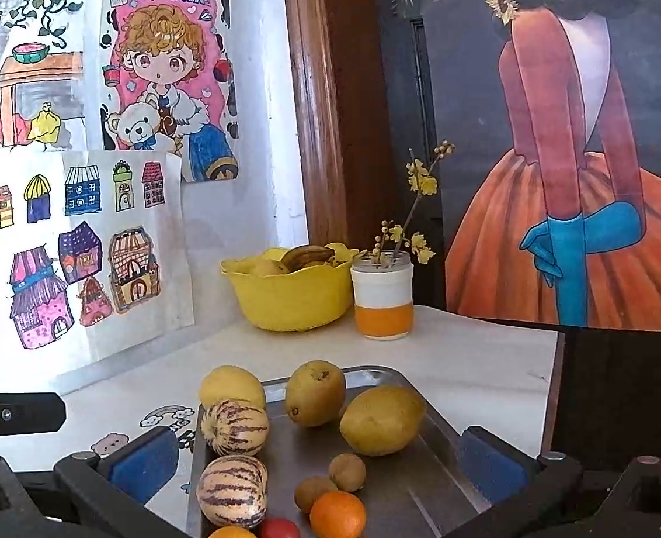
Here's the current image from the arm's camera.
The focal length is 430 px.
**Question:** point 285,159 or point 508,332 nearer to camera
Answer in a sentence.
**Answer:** I'd say point 508,332.

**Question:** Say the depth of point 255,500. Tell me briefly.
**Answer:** Roughly 224 millimetres from the viewpoint.

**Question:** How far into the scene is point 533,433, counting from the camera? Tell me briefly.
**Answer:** 310 millimetres.

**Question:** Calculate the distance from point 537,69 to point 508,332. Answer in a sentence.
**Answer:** I'd say 513 millimetres.

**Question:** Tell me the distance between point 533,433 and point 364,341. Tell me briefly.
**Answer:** Straight line: 281 millimetres.

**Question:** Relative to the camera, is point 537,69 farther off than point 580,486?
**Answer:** yes

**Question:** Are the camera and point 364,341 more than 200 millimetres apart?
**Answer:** yes

